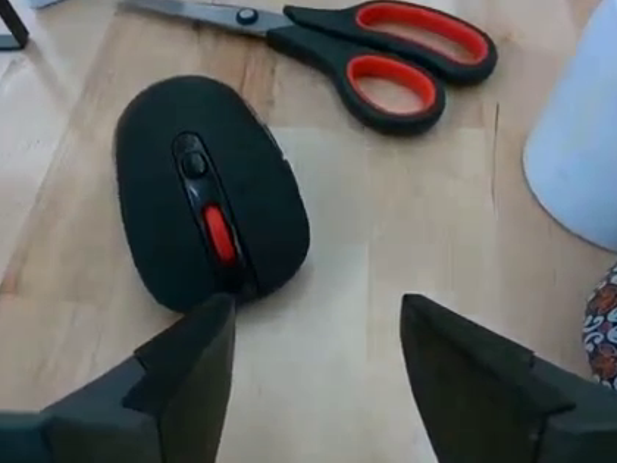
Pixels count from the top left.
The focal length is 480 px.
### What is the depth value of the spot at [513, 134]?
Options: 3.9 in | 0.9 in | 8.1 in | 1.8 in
8.1 in

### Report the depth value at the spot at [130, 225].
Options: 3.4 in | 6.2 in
6.2 in

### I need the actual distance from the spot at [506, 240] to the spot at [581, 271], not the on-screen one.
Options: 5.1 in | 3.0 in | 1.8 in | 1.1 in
1.1 in

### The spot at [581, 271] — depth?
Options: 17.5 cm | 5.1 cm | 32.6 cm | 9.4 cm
17.5 cm

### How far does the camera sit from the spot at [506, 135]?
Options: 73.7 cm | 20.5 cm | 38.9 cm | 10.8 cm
20.5 cm

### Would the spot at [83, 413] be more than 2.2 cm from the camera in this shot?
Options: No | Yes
Yes

